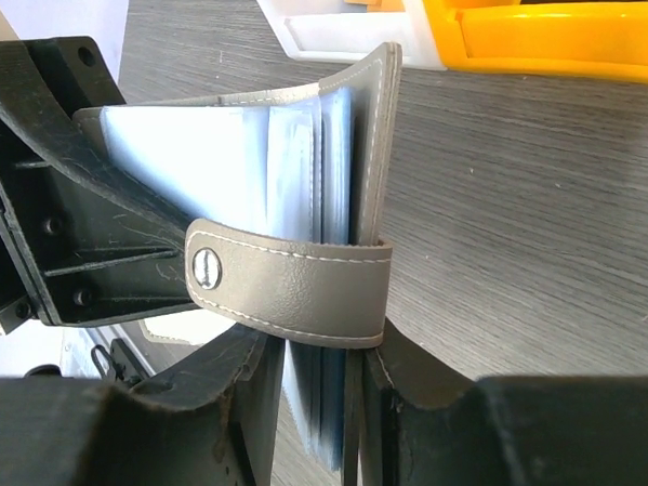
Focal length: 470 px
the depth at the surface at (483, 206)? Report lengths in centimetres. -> 23.7 centimetres, roughly.
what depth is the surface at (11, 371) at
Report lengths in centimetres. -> The depth is 71.9 centimetres.
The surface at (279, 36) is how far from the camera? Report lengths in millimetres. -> 290 millimetres, roughly.
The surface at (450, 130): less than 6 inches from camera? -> No.
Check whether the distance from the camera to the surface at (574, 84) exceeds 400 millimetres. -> No.
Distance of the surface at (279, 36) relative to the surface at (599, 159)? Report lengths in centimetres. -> Just about 19.5 centimetres.
